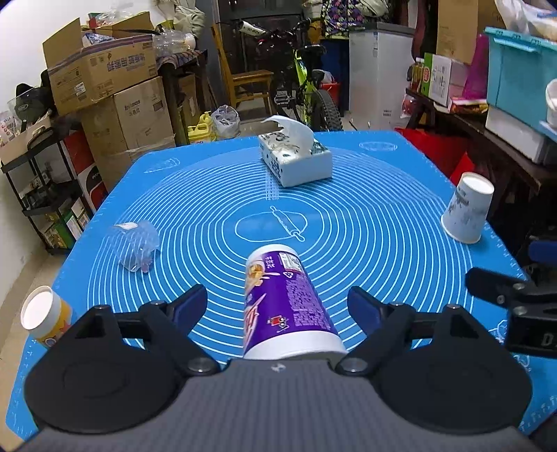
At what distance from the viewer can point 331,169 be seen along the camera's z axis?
1.377 ft

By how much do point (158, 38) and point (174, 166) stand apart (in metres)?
1.004

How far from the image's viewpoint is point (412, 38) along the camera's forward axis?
101.7 cm

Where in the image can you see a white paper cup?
[467,212]

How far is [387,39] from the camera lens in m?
1.062

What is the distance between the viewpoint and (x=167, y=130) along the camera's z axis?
1.182 meters

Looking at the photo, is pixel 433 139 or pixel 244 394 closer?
pixel 244 394

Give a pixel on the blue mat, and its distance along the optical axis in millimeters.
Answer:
(348, 223), 340 millimeters

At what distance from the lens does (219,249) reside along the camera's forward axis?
32.0cm

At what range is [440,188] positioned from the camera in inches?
15.40

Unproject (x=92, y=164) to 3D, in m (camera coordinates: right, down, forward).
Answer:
(-0.879, -0.292, 0.966)

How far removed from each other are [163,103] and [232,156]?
89.6 cm

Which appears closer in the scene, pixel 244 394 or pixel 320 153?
pixel 244 394

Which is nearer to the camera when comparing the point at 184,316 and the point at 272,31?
the point at 184,316

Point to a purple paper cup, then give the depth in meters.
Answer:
(284,306), 0.170 meters

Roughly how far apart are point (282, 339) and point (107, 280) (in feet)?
0.884

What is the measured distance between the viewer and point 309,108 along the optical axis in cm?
101.5

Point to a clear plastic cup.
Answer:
[136, 245]

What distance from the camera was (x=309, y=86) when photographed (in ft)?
3.526

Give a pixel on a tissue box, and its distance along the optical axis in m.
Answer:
(296,160), 0.389 m

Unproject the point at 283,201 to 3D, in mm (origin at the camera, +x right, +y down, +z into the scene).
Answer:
(5, -38, 390)

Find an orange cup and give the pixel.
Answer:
(44,318)

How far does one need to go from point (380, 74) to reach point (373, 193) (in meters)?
1.238
